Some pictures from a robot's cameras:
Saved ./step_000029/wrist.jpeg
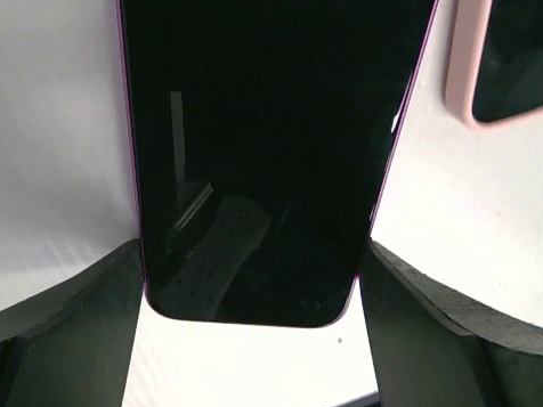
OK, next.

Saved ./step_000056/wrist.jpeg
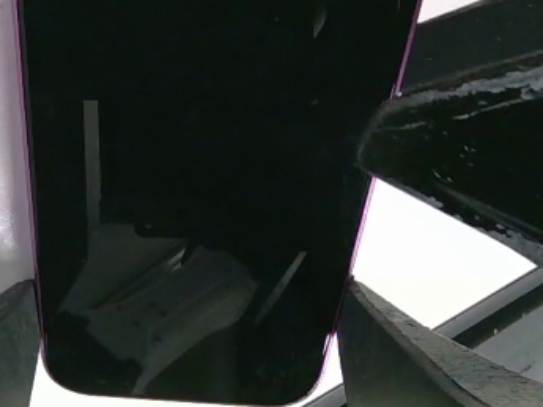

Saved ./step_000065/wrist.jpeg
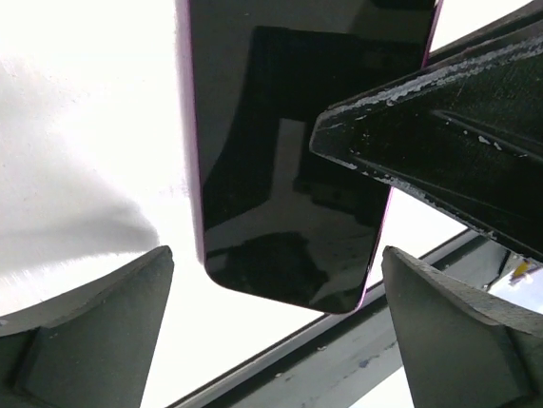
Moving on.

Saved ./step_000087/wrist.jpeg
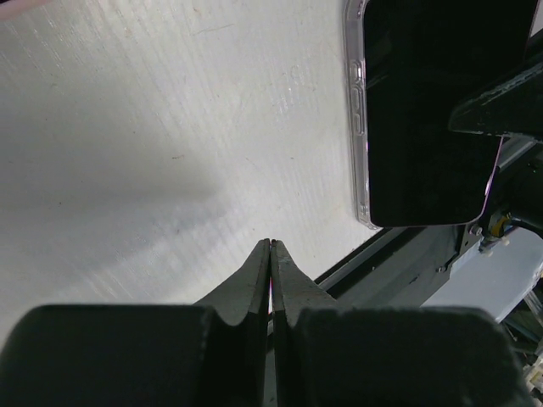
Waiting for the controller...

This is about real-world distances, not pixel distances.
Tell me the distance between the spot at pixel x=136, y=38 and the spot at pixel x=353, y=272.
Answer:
8.8 inches
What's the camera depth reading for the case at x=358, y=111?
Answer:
6.7 inches
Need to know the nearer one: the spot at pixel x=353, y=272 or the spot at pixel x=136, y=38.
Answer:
The spot at pixel x=136, y=38
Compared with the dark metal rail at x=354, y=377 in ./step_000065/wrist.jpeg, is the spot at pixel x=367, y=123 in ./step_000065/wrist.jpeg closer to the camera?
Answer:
Yes
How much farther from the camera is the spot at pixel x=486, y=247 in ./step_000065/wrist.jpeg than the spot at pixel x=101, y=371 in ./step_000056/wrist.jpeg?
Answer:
9.1 inches
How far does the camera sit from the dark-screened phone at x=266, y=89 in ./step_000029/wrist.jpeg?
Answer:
4.3 inches
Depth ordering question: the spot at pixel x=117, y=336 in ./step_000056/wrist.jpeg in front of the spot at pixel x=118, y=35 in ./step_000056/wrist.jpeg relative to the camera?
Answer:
No
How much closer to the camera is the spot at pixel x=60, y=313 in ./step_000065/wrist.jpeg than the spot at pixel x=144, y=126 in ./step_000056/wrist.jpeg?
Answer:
1.3 inches
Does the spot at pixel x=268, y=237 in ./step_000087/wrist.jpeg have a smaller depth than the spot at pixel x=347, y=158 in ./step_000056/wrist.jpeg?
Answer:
No
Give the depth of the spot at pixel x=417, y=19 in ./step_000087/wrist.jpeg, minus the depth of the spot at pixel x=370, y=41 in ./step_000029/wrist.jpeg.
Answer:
1.8 inches
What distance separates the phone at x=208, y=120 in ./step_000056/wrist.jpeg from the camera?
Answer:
4.6 inches
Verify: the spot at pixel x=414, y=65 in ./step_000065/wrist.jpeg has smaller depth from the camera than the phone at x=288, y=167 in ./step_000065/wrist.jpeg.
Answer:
Yes
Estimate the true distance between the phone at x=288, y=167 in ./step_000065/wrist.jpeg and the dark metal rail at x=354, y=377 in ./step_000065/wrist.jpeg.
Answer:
10.9 inches
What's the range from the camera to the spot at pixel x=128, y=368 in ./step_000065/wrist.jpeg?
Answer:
4.1 inches
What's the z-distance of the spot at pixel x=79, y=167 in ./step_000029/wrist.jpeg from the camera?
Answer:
4.8 inches
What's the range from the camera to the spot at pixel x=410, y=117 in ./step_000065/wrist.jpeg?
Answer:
4.0 inches
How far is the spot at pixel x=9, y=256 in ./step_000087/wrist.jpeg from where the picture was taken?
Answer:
4.6 inches
